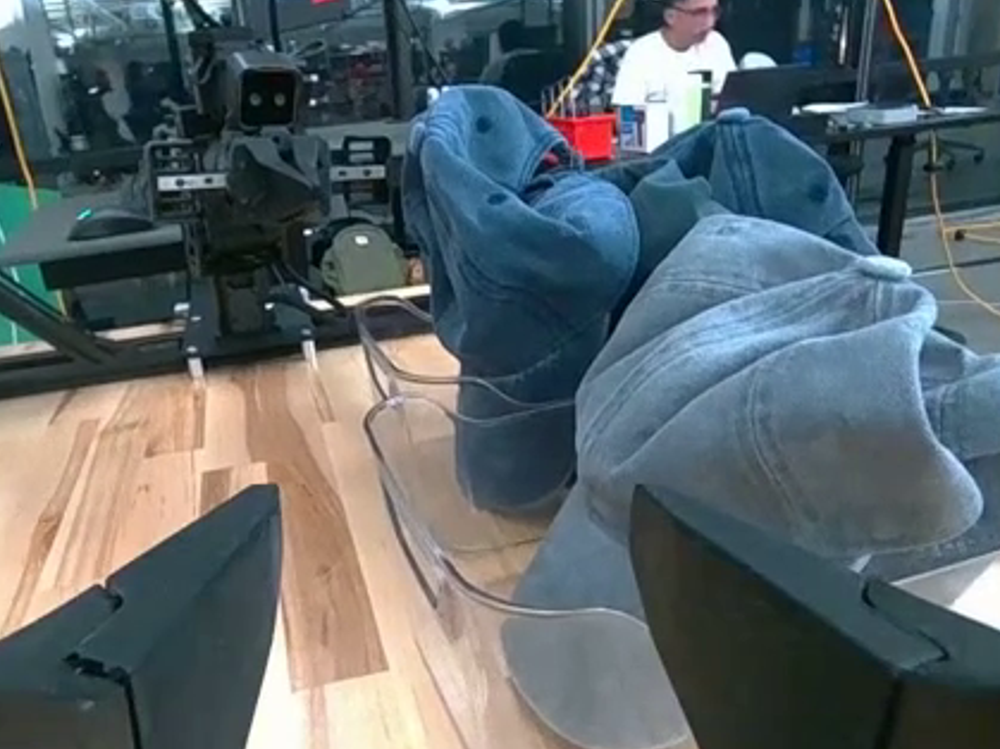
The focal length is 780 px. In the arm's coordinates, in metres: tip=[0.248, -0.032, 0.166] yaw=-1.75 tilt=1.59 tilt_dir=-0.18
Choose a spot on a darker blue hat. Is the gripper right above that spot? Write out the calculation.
Darker blue hat: at (514, 234)
Where the gripper would land: below the picture
Error right in the picture ≈ 0.043 m
Error up in the picture ≈ 0.266 m
Picture right, in the arm's axes = (cos(yaw), sin(yaw)) = (cos(-1.75), sin(-1.75)) = (-0.178, -0.984)
Picture up, in the arm's axes = (-sin(yaw), cos(yaw)) = (0.984, -0.178)
Move = error right × picture right + error up × picture up = 0.043 × (-0.178, -0.984) + 0.266 × (0.984, -0.178) = (0.254, -0.090) m
Goal = tip + move = (0.248, -0.032) + (0.254, -0.090) = (0.502, -0.122) m
Distance to move = √(0.254² + (-0.090)²) = 0.269 m
Lined up (within 0.02 m)? 0.269 ≥ 0.02, so no
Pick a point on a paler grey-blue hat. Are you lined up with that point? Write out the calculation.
Paler grey-blue hat: at (812, 404)
Where the gripper would land: below the picture
Error right in the picture ≈ 0.104 m
Error up in the picture ≈ 0.108 m
Picture right, in the arm's axes = (cos(yaw), sin(yaw)) = (cos(-1.75), sin(-1.75)) = (-0.178, -0.984)
Picture up, in the arm's axes = (-sin(yaw), cos(yaw)) = (0.984, -0.178)
Move = error right × picture right + error up × picture up = 0.104 × (-0.178, -0.984) + 0.108 × (0.984, -0.178) = (0.088, -0.122) m
Goal = tip + move = (0.248, -0.032) + (0.088, -0.122) = (0.336, -0.154) m
Distance to move = √(0.088² + (-0.122)²) = 0.150 m
Lined up (within 0.02 m)? 0.150 ≥ 0.02, so no
